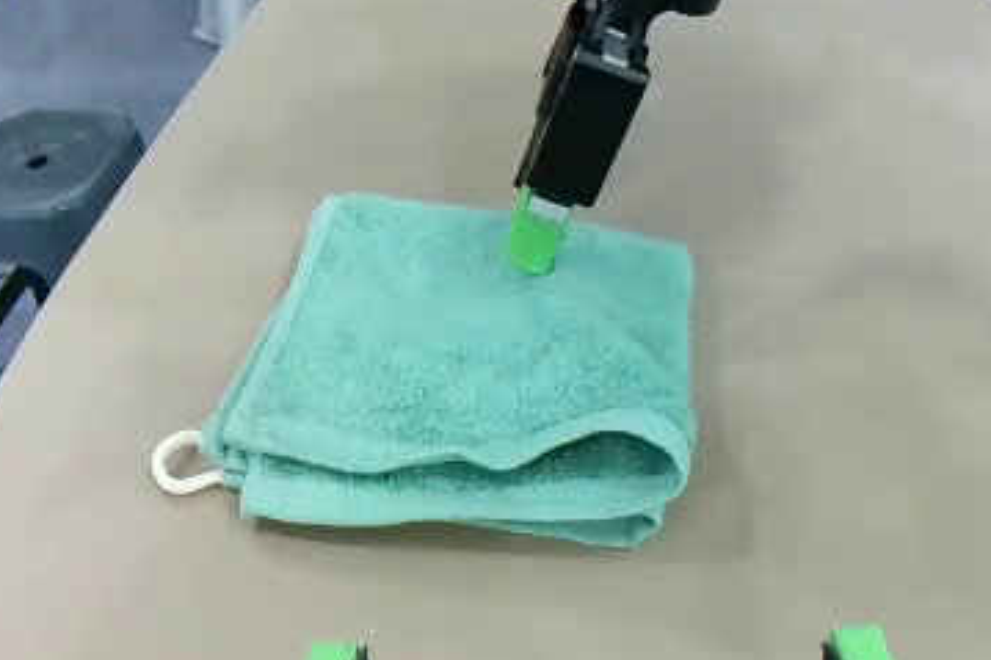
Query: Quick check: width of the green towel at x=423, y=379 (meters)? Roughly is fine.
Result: I'd say 0.18 m.
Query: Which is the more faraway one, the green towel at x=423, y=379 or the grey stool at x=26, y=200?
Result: The grey stool, it's more distant.
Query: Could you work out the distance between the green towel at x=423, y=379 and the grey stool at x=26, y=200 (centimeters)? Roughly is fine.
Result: Roughly 109 cm in a straight line.
